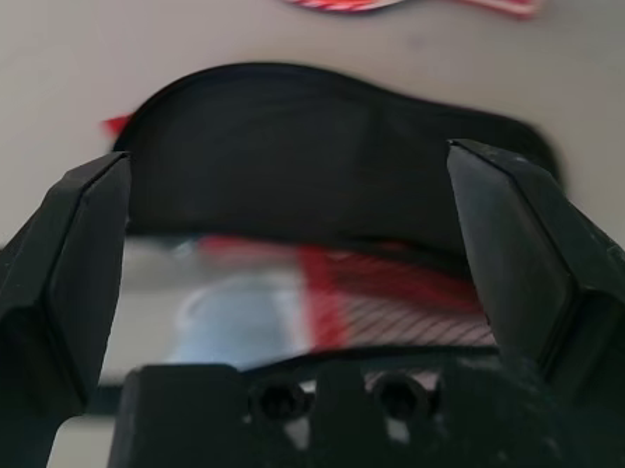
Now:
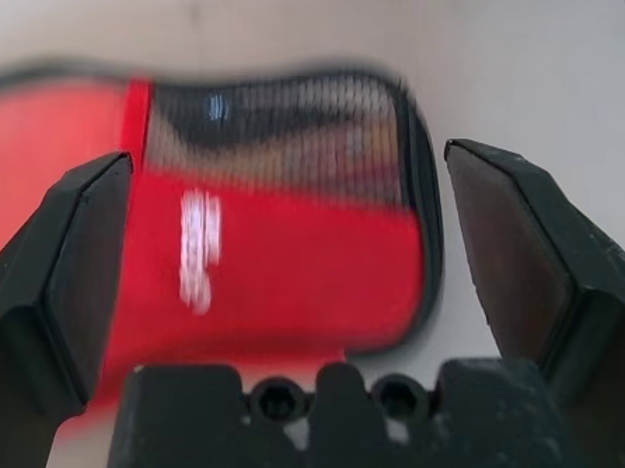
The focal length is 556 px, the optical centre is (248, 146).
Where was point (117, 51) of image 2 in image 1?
[344, 66]
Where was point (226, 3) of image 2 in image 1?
[432, 47]
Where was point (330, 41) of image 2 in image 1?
[511, 85]
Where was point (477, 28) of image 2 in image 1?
out of view
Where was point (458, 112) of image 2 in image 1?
[609, 149]
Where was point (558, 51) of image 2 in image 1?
out of view
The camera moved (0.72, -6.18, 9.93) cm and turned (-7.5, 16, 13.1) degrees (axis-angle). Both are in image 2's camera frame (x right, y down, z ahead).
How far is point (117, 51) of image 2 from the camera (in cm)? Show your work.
Same point in image 1: (344, 66)
Lens distortion: small
Corrected for the turn = (344, 66) rotated by (7.5, -16, -13.1) degrees = (159, -12)
Shift in y = -12 - 51 = -63 px
Pixels from centre = -12 - 146 = -158 px
Depth = (focal length * move down - pixels from centre * move ahead) / shift = (556 * (-6.18) - (-158) * 9.93) / (-63) = (-3436.08 - (-1568.94)) / (-63) = -1867.14 / (-63) = 29.6 cm
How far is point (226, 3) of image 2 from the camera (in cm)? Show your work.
Same point in image 1: (432, 47)
Lens distortion: small
Corrected for the turn = (432, 47) rotated by (7.5, -16, -13.1) degrees = (240, -46)
Shift in y = -46 - 3 = -49 px
Pixels from centre = -46 - 146 = -192 px
Depth = (focal length * move down - pixels from centre * move ahead) / shift = (556 * (-6.18) - (-192) * 9.93) / (-49) = (-3436.08 - (-1906.56)) / (-49) = -1529.52 / (-49) = 31.2 cm
